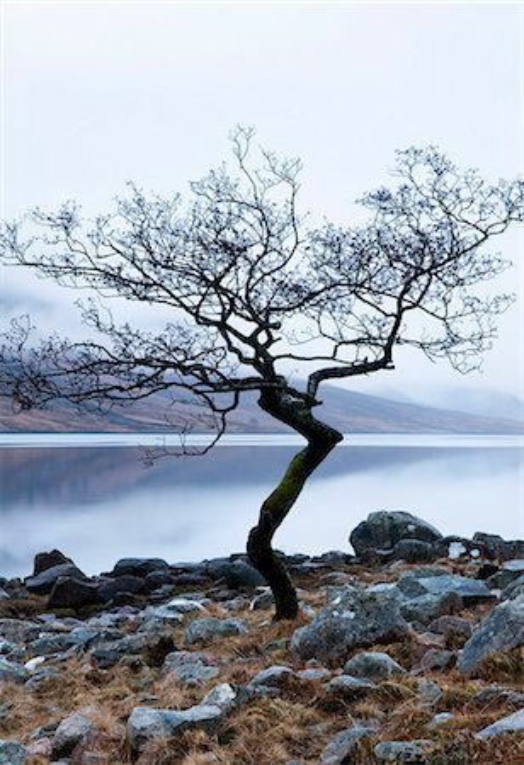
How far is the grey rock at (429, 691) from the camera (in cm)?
854.3
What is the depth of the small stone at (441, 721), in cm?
759.2
